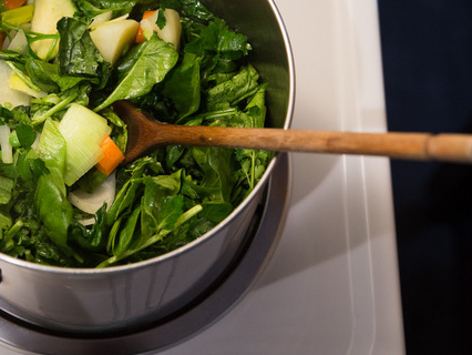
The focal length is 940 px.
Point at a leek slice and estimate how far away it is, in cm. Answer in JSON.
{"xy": [82, 140], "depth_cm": 50.3}
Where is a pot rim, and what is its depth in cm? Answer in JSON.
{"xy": [59, 270], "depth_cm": 41.3}
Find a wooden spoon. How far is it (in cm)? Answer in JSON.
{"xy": [299, 140], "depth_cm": 41.4}
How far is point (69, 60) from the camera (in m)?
0.527
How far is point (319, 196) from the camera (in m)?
0.539
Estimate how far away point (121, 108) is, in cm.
52.6
